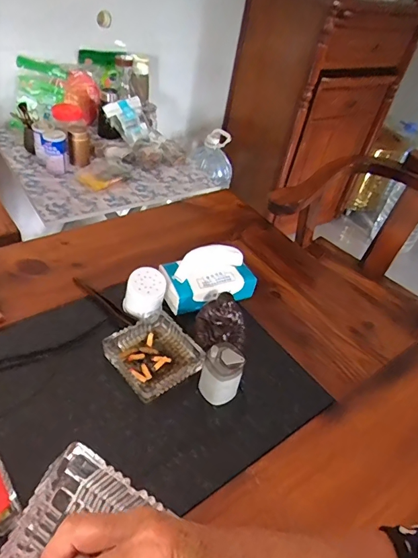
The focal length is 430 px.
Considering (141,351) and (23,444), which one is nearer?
(23,444)

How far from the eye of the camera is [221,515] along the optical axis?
1.774 ft

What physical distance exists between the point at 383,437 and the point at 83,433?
17.49 inches

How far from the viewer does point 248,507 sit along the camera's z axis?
54.9 centimetres

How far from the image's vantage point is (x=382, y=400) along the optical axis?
26.73 inches

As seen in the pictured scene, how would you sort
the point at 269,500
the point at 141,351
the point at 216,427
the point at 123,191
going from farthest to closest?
1. the point at 123,191
2. the point at 141,351
3. the point at 216,427
4. the point at 269,500

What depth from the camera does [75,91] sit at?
60.93 inches

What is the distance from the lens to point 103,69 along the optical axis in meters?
1.584

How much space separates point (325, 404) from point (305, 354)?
0.334 ft

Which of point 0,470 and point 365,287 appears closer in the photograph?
point 0,470

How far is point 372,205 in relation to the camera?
235.9cm

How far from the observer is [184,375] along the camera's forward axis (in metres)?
0.647

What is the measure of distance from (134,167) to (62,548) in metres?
1.265

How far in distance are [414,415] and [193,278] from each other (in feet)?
1.384

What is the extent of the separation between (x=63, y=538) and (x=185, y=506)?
1.058 feet

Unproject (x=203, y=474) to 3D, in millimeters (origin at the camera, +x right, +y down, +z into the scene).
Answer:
(-8, 259, 563)

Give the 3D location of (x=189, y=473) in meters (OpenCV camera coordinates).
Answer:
(-0.025, 0.257, 0.562)

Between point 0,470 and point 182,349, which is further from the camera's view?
point 182,349

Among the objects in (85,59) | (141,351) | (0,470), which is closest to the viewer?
(0,470)

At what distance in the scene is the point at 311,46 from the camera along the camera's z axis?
5.057ft

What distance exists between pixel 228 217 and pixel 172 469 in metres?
0.570

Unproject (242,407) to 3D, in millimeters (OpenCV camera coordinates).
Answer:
(51, 196, 646)

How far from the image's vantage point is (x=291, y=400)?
0.661 metres
